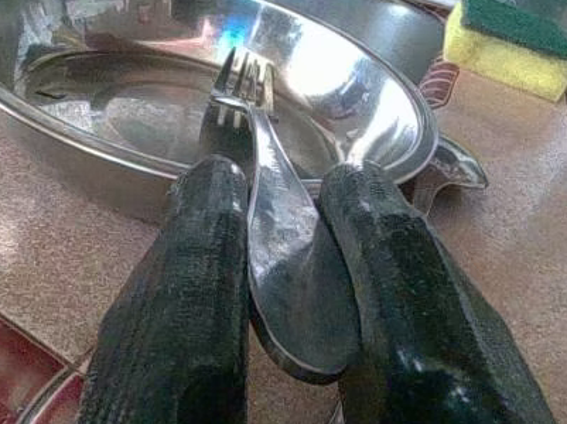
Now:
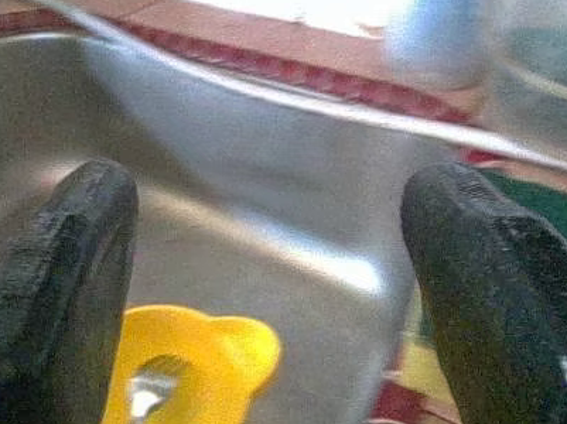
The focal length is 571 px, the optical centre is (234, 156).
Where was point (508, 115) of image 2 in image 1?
out of view
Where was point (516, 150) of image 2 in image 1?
hidden
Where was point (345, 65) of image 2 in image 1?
out of view
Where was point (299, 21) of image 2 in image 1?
out of view
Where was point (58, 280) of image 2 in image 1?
on the gripper
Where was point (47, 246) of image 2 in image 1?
on the gripper
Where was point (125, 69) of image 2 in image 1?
out of view
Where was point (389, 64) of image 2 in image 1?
out of view
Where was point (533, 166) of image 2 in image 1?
hidden
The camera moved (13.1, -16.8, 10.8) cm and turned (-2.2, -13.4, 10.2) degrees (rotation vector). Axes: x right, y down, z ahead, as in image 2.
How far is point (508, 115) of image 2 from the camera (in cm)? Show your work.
Same point in image 1: out of view, so can't triangulate
Depth ≈ 27.8 cm
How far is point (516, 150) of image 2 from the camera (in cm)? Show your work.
Same point in image 1: hidden, so can't triangulate
Depth ≈ 27.6 cm
